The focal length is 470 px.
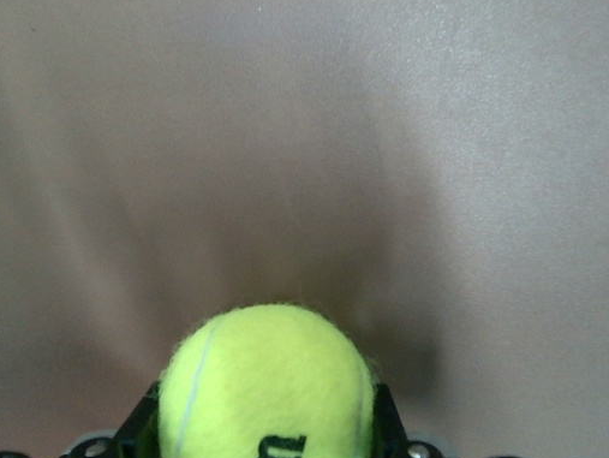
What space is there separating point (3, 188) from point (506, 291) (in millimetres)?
185

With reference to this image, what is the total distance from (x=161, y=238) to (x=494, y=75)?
0.12 meters

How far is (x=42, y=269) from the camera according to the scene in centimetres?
17.7

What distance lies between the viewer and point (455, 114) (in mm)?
147

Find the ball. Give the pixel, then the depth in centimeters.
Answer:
[267,408], 12.0 centimeters

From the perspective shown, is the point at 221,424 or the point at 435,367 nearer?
the point at 221,424

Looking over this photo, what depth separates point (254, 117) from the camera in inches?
6.13

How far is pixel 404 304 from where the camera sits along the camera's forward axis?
16.1 cm

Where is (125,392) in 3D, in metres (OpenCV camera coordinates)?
(-0.071, 0.065, 0.183)

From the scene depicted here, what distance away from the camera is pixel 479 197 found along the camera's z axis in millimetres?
151

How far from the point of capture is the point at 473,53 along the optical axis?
143 mm

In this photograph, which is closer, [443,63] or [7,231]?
[443,63]

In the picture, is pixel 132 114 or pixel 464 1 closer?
pixel 464 1

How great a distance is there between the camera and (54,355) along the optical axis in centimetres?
18.4

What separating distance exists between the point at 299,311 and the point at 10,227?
118mm

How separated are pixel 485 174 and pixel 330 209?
2.02 inches

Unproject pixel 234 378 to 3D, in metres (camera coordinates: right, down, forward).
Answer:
(-0.019, 0.040, 0.123)

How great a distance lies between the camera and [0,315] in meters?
0.18
